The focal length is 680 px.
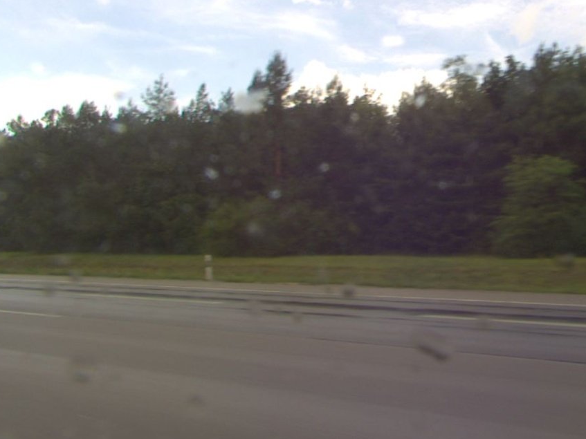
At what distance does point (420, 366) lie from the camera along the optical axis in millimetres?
8146

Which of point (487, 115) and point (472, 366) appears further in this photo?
point (487, 115)

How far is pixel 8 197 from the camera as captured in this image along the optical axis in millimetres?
59659

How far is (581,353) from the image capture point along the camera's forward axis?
8588mm

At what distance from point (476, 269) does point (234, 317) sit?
48.3ft

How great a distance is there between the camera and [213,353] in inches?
376

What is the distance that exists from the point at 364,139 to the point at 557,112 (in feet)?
48.9

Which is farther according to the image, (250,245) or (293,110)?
(293,110)

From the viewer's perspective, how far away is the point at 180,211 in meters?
45.0

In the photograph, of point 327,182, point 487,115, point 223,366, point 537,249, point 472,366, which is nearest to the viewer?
point 472,366

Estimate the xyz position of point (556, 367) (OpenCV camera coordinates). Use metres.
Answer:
(3.20, 1.73, 7.83)

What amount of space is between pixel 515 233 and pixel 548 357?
78.8 ft

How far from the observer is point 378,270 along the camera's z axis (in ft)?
95.4

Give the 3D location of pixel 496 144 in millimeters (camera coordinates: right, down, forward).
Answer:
(11829, -4227, 38347)

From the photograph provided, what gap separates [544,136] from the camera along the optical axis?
1383 inches

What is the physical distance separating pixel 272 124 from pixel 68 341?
1247 inches

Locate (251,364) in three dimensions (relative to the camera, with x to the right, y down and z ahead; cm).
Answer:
(-49, 171, 852)

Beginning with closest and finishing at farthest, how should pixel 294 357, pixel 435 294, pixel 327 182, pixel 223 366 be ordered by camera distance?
pixel 223 366 < pixel 294 357 < pixel 435 294 < pixel 327 182

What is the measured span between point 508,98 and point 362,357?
3499 centimetres

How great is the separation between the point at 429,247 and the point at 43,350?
3308 centimetres

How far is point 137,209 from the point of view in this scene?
45733mm

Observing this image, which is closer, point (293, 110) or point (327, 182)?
point (293, 110)

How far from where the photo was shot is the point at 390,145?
45.7 meters
